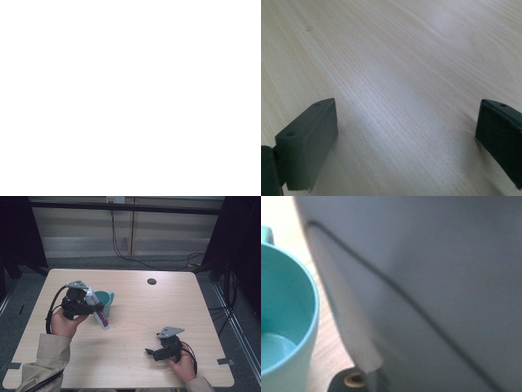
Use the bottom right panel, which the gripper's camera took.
Prompt: need distance pixel [304, 286] to pixel [280, 210]
[centimeters]
Response: Approx. 18.6 cm

Prompt: camera-to-pixel [280, 210] minus camera-to-pixel [286, 335] (centimeters)?
Response: Approx. 9.1 cm

Prompt: Which sits closer to the camera, pixel [293, 276] or pixel [326, 364], in this frame?
Response: Pixel [293, 276]

Prompt: which one is more distant pixel [304, 286] or pixel [318, 345]
Response: Pixel [318, 345]

Prompt: distance camera pixel [263, 269]
[centimeters]
Response: Approx. 21.5 cm

Prompt: Not the pixel distance, the real one: how far is pixel [326, 364] from pixel [263, 269] (centimeters)?
Response: Approx. 9.5 cm

